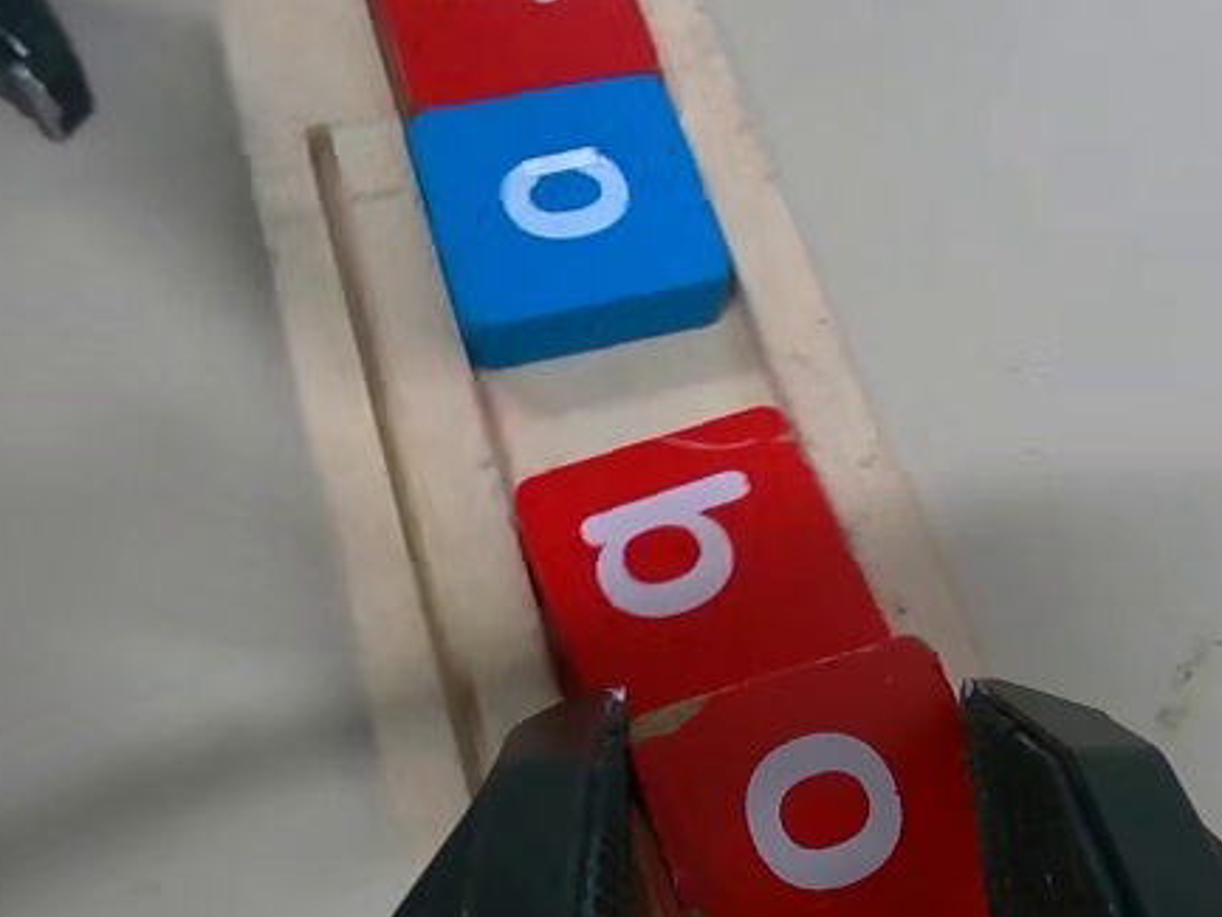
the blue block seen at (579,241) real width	0.031 m
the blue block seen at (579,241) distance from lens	0.125 m
